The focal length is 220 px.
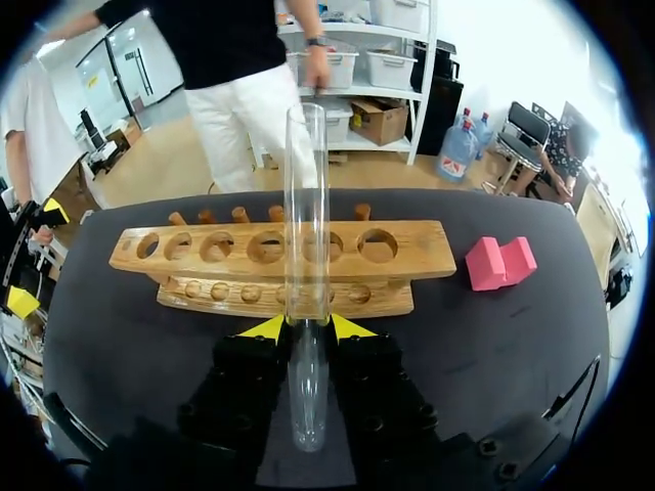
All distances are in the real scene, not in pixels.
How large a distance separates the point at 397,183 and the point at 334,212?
130.0 centimetres

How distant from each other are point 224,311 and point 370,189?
0.699 feet

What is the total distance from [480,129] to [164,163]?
3060 millimetres

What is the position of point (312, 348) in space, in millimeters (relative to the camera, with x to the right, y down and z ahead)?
(-1, 50, 91)

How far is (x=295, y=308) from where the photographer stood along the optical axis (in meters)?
0.093

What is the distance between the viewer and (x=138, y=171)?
1.785 metres

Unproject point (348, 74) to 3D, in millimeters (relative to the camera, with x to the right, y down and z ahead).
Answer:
(186, -904, 926)

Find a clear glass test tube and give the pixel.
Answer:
(305, 235)

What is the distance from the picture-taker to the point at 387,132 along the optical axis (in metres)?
1.293

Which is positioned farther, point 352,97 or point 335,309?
point 352,97

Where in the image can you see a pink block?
(500, 261)

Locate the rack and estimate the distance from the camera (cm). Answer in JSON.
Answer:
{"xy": [409, 251], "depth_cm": 10.7}

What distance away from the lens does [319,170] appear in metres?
0.095

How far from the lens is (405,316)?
16.7 centimetres

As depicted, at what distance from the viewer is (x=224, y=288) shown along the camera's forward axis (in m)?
0.176

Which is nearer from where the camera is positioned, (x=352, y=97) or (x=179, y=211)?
(x=179, y=211)

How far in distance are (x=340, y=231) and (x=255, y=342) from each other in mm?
71

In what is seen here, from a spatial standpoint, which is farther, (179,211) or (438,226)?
(179,211)

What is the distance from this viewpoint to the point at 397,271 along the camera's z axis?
0.101 meters

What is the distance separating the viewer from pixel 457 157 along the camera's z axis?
1.191m
